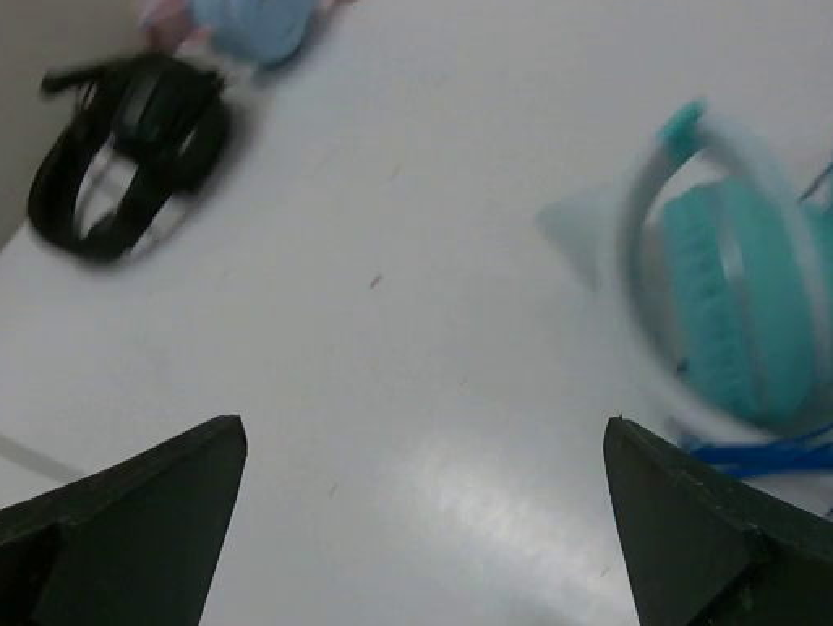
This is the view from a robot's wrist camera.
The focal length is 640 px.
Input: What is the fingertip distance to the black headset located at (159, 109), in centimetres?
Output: Roughly 39.6 centimetres.
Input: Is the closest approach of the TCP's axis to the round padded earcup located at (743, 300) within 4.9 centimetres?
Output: No.
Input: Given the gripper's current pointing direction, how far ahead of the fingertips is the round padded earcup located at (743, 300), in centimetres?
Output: Roughly 5.7 centimetres.
